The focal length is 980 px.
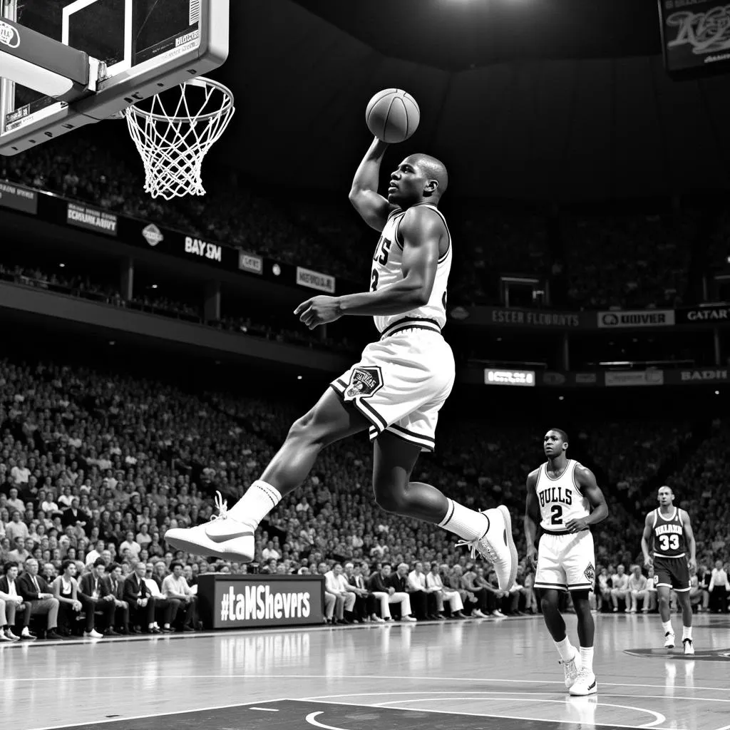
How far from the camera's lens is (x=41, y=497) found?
1839cm

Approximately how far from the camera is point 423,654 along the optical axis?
42.1ft

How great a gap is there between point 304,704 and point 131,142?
2574 cm

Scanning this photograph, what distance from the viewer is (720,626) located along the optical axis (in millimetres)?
19844

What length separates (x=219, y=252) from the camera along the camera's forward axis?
28391 millimetres

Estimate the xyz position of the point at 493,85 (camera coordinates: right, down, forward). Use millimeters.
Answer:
(4172, -9050, 31875)

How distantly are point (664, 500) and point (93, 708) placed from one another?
831 cm

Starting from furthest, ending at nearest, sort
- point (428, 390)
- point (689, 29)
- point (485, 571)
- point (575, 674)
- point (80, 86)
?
point (485, 571) → point (689, 29) → point (575, 674) → point (80, 86) → point (428, 390)

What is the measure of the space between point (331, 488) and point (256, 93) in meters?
12.3

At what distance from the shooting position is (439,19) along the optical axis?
1104 inches

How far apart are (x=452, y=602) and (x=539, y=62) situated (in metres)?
17.3

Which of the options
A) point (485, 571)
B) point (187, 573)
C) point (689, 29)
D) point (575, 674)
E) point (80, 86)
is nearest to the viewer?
point (80, 86)

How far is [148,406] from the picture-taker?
26.3 m

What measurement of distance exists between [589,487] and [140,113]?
5815mm

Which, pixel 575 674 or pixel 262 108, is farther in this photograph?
pixel 262 108

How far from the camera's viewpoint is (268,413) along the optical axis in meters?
31.0

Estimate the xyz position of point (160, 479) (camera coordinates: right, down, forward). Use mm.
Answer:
(-4724, 2637, 22656)

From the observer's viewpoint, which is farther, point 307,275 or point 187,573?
point 307,275

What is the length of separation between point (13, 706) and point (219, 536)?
4.16 metres

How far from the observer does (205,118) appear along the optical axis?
12.4 meters

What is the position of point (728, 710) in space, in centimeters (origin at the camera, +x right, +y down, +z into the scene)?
(262, 249, 709)

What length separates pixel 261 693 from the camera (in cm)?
816
